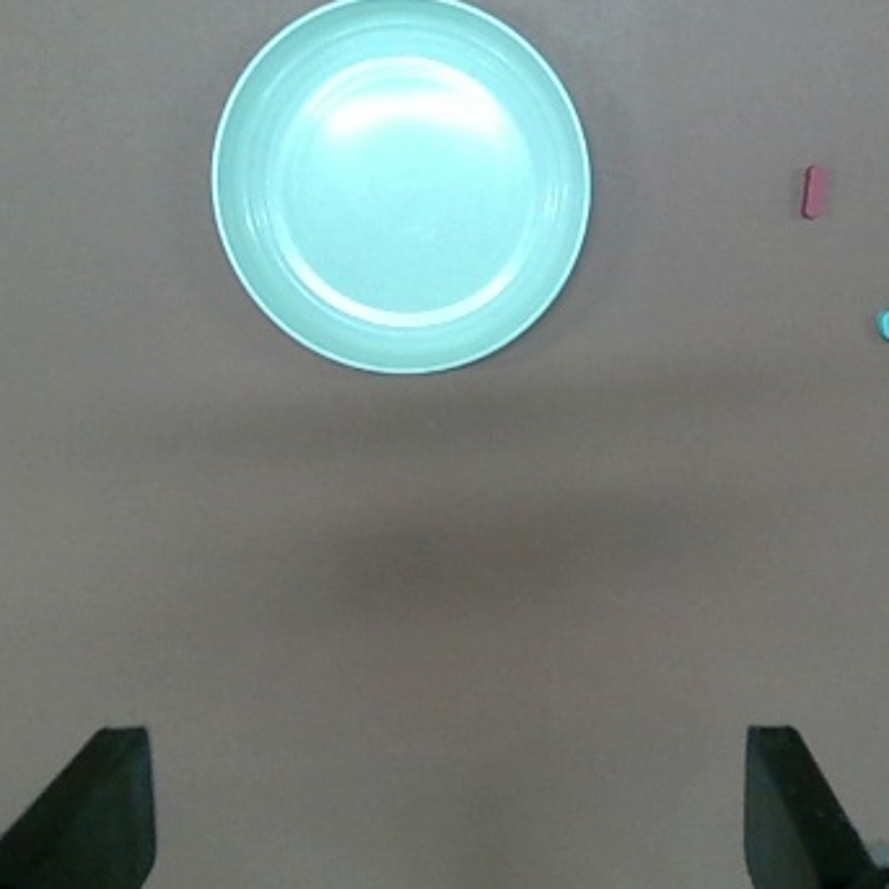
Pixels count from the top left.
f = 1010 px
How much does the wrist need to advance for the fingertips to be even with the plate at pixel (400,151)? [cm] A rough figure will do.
39 centimeters
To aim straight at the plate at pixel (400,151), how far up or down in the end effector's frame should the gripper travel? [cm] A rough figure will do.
up by 15 centimeters
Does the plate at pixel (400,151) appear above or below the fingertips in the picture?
above
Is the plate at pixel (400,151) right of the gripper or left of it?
left
